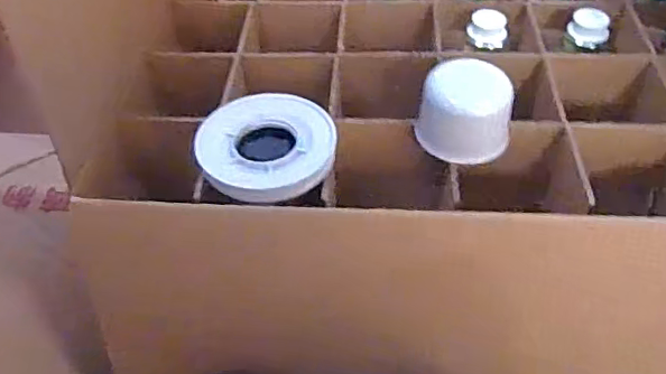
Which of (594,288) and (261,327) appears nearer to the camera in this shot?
(594,288)

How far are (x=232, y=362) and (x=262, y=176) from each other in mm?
239

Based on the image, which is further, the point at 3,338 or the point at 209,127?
the point at 3,338

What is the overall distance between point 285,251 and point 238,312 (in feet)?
0.275

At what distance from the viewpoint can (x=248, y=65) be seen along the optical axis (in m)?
0.716

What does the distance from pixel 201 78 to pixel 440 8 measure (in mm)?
302

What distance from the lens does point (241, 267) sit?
680 mm

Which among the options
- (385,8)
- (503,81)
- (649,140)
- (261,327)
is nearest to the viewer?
(503,81)

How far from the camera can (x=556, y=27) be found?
0.715 metres

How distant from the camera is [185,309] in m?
0.666

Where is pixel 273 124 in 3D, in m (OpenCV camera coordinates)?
(-0.056, -0.058, 0.578)

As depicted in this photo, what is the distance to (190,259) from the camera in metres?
0.671

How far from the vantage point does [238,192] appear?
21.29 inches

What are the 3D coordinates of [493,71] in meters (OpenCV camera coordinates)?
(0.142, -0.103, 0.553)

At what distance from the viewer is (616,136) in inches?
24.72

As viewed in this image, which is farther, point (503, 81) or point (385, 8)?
point (385, 8)

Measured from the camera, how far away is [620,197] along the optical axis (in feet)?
2.109

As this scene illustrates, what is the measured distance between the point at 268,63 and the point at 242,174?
225 mm

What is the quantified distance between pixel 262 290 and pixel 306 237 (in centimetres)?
7.6

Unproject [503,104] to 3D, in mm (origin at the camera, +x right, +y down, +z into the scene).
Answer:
(149, -72, 544)

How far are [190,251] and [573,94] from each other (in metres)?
0.452

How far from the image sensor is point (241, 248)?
0.680 metres

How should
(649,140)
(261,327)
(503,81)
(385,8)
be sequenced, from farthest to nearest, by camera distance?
(385,8) > (261,327) > (649,140) > (503,81)
